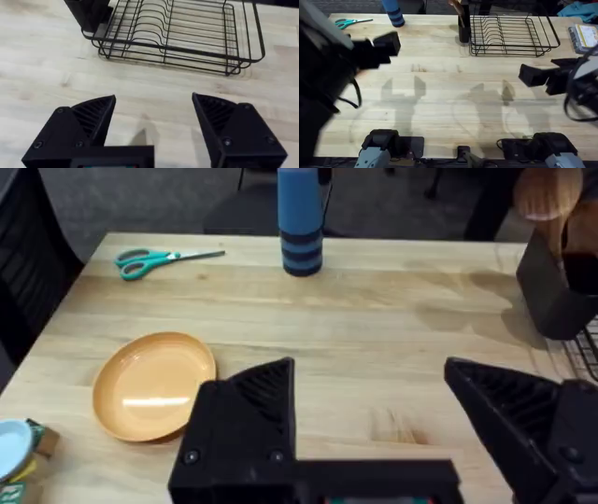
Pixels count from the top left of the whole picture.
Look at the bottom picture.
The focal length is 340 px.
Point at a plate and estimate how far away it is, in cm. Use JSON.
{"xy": [153, 387], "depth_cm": 51.8}
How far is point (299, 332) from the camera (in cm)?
56.1
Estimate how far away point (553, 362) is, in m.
0.499
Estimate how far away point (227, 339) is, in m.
0.562
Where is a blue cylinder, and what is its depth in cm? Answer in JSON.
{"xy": [299, 224], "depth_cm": 55.1}
